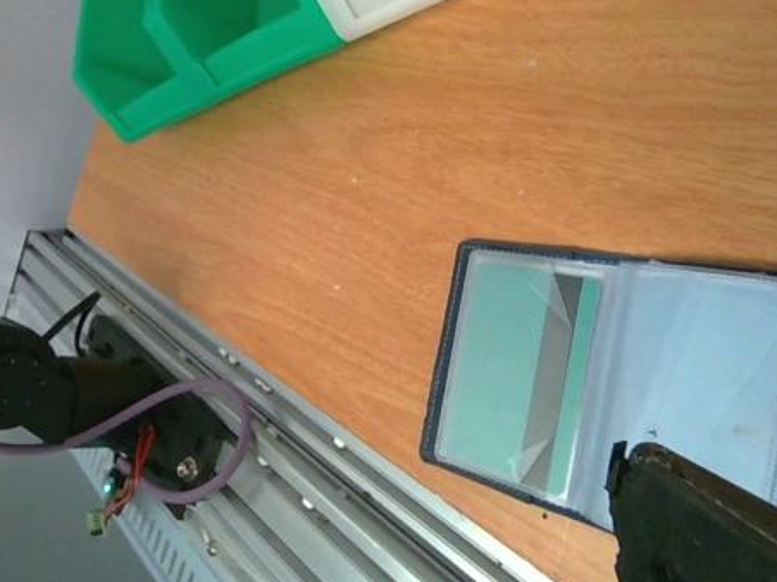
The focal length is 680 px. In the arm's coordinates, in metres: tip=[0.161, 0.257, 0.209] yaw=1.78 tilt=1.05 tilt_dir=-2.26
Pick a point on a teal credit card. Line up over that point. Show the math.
Teal credit card: pixel (510, 374)
Going straight down, the gripper lands at: (724, 462)
Error right in the image: about -0.076 m
Error up in the image: about 0.033 m
Image right, in the arm's axes = (cos(yaw), sin(yaw)) = (cos(1.78), sin(1.78)) = (-0.208, 0.978)
Image up, in the arm's axes = (-sin(yaw), cos(yaw)) = (-0.978, -0.208)
Move = error right * image right + error up * image up = -0.076 * (-0.208, 0.978) + 0.033 * (-0.978, -0.208) = (-0.016, -0.081) m
Target = tip + move = (0.161, 0.257) + (-0.016, -0.081) = (0.145, 0.176) m
Distance to move = sqrt((-0.016)^2 + (-0.081)^2) = 0.083 m
Lined up before the move (within 0.02 m)? 0.083 >= 0.02, so no
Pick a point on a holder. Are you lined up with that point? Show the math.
Holder: pixel (640, 384)
Going straight down, the gripper lands at: (724, 462)
Error right in the image: about -0.022 m
Error up in the image: about 0.026 m
Image right, in the arm's axes = (cos(yaw), sin(yaw)) = (cos(1.78), sin(1.78)) = (-0.208, 0.978)
Image up, in the arm's axes = (-sin(yaw), cos(yaw)) = (-0.978, -0.208)
Move = error right * image right + error up * image up = -0.022 * (-0.208, 0.978) + 0.026 * (-0.978, -0.208) = (-0.021, -0.027) m
Target = tip + move = (0.161, 0.257) + (-0.021, -0.027) = (0.140, 0.230) m
Distance to move = sqrt((-0.021)^2 + (-0.027)^2) = 0.034 m
Lined up (within 0.02 m)? 0.034 >= 0.02, so no
